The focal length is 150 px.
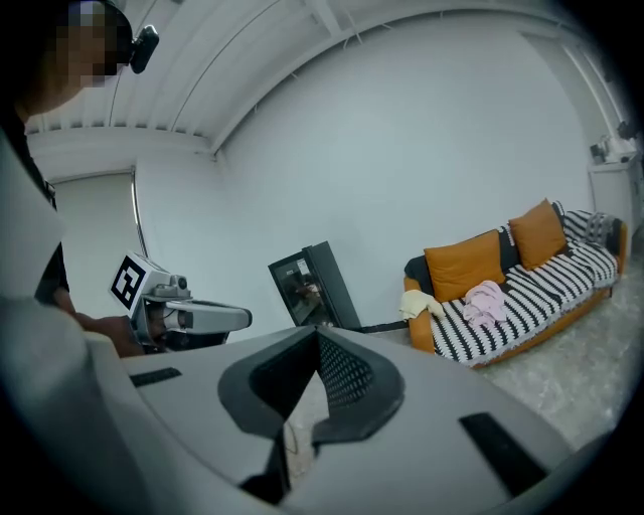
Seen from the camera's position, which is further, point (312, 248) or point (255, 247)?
point (255, 247)

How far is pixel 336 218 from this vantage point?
124.1 centimetres

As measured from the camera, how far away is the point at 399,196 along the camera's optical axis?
101.2 centimetres

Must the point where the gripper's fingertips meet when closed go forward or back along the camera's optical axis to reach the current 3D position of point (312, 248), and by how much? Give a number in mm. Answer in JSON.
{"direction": "forward", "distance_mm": 919}

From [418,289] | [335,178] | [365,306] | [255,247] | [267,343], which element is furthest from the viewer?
[255,247]

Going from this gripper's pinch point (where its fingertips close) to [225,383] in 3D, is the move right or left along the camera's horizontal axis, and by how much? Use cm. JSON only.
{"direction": "left", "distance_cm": 2.7}

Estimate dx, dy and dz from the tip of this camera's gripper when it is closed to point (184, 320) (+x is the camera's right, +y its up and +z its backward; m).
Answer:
(-0.144, -0.023, -0.024)

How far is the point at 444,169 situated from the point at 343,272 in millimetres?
1142

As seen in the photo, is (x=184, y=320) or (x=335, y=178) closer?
(x=184, y=320)

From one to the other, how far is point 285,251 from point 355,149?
113.2 cm

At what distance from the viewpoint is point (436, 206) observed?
920 mm

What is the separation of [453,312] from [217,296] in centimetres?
186.6

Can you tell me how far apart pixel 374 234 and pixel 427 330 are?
775mm

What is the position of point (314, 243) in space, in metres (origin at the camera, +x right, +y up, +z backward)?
(-0.038, 0.084, -1.377)

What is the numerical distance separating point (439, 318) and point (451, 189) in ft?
2.896

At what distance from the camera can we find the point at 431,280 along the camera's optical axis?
3.087ft

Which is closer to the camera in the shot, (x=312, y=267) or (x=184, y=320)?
(x=184, y=320)

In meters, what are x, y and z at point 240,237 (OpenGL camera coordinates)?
(-0.945, 0.186, -1.734)

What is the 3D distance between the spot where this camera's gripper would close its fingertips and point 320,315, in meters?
1.027

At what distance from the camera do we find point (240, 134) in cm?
141.8

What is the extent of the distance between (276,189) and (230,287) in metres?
1.097

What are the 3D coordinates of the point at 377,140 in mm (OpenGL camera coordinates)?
(451, 861, -962)

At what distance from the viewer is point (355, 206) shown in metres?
1.159

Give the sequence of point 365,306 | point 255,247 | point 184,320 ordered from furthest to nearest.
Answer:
point 255,247 → point 365,306 → point 184,320

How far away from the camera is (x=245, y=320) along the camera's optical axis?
17.0cm

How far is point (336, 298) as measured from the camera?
110.3 centimetres

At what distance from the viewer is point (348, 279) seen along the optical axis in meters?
1.325
